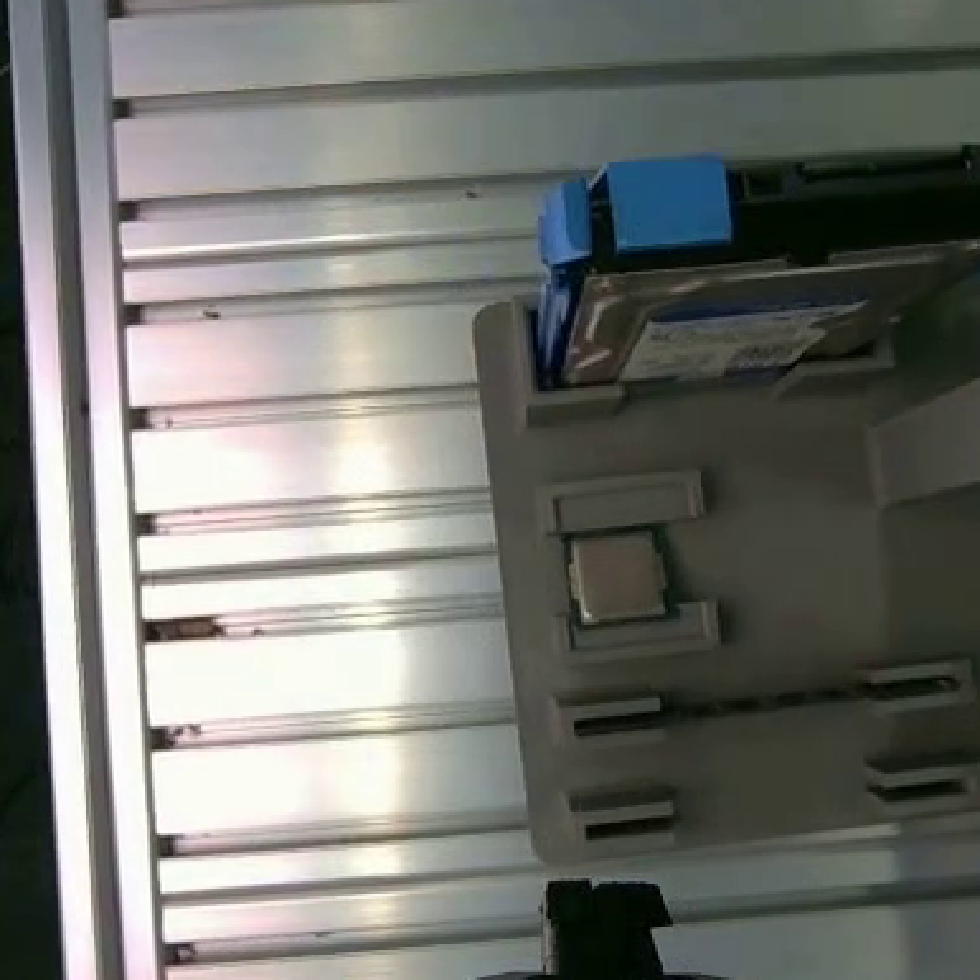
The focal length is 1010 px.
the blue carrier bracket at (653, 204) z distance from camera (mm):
222
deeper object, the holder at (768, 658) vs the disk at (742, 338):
holder
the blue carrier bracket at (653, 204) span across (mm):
26
